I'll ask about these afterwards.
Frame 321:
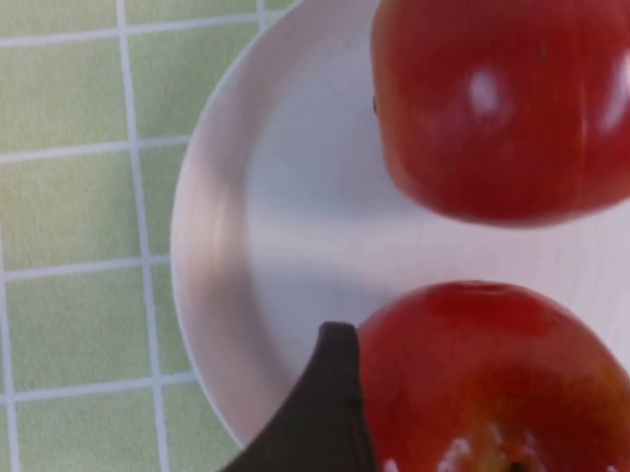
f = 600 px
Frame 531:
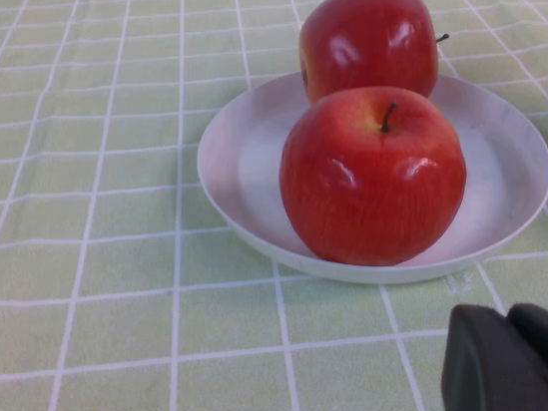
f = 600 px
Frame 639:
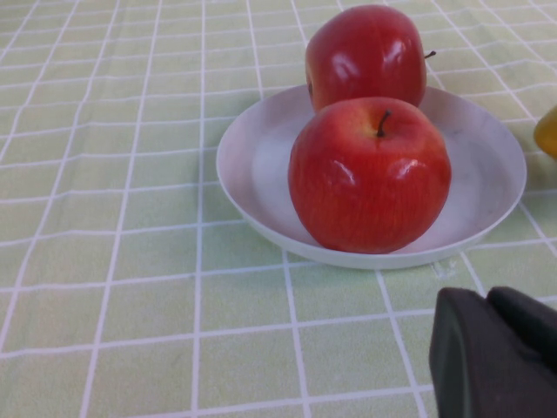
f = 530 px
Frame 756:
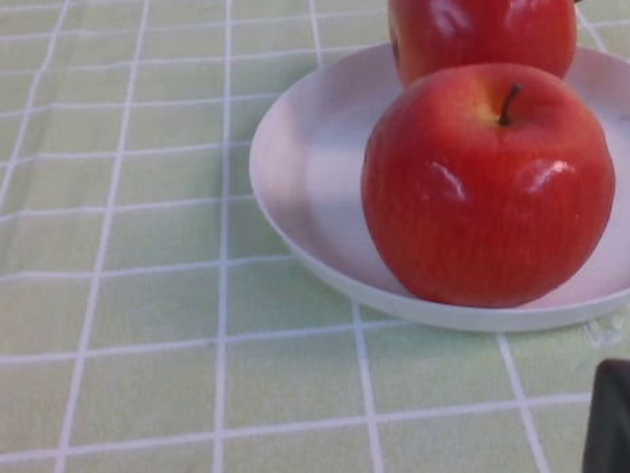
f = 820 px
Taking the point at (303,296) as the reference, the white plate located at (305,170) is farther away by 5.3 cm.
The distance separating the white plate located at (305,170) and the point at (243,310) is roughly 8.2 cm.
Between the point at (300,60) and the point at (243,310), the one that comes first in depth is the point at (243,310).
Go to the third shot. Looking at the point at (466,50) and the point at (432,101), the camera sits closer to the point at (432,101).
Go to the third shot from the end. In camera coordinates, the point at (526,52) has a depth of 45.2 cm.
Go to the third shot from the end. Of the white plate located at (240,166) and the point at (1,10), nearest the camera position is the white plate located at (240,166).
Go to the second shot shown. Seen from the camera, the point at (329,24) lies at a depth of 32.5 cm.
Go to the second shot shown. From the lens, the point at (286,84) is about 39.5 cm away.
